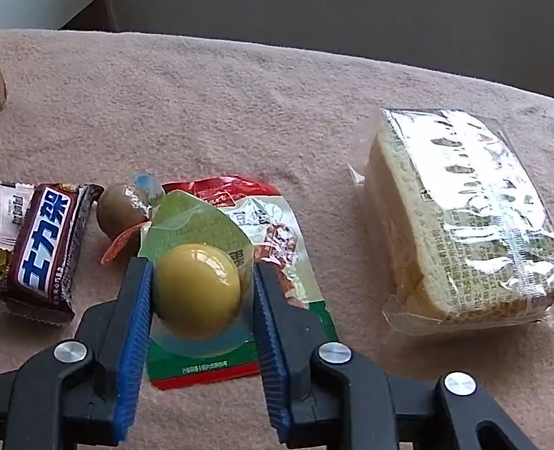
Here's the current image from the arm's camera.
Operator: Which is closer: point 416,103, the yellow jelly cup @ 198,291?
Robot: yellow jelly cup @ 198,291
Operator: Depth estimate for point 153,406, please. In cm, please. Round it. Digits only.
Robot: 15
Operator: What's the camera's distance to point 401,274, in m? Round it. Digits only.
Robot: 0.17
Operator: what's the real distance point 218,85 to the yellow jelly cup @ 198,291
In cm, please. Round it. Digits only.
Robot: 19
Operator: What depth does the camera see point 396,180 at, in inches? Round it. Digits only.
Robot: 7
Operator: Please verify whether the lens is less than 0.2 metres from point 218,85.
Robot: nope
